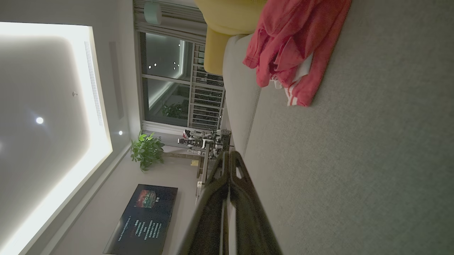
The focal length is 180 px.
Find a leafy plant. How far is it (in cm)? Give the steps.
Location: (147, 151)
Edges: (147, 136), (147, 170)
Apparent span = 170 − 136 = 34 px
Physical span ≈ 74.0 cm
Distance = focal length × physical span / apparent span = 180 × 74.0 / 34 = 391.8 cm
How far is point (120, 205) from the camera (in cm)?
284.2
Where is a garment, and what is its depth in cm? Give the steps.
Location: (295, 34)
Edges: (257, 26), (330, 54)
Apparent span = √((330 − 257)² + (54 − 26)²) = 78 px
Physical span ≈ 8.6 cm
Distance = focal length × physical span / apparent span = 180 × 8.6 / 78 = 19.8 cm
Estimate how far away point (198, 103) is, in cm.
435.7
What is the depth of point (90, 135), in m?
2.69
